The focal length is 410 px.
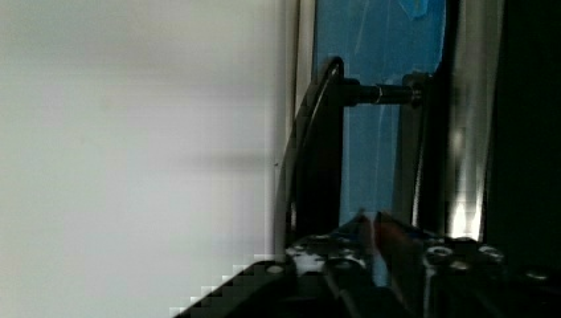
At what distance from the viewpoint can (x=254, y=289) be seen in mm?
108

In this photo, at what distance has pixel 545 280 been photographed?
0.343 ft

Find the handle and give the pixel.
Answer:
(324, 153)

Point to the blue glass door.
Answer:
[371,98]

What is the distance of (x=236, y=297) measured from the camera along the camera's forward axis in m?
0.104
